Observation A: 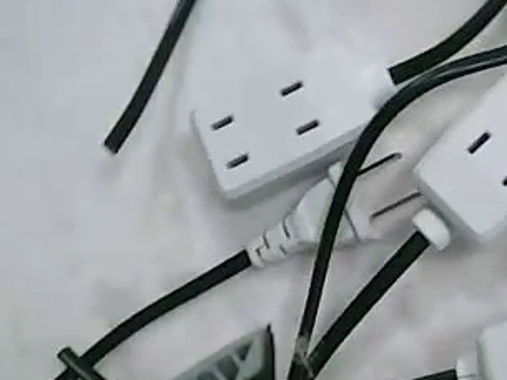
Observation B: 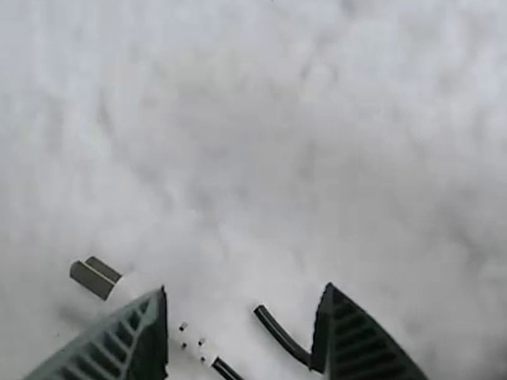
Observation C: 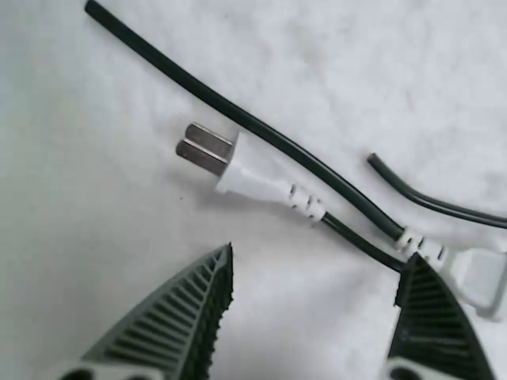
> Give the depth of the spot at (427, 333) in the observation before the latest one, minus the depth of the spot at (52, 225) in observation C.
3.2 cm
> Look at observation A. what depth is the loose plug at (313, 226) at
21.3 cm
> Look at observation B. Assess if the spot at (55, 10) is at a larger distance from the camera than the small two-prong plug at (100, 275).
yes
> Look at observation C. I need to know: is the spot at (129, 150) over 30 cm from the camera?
no
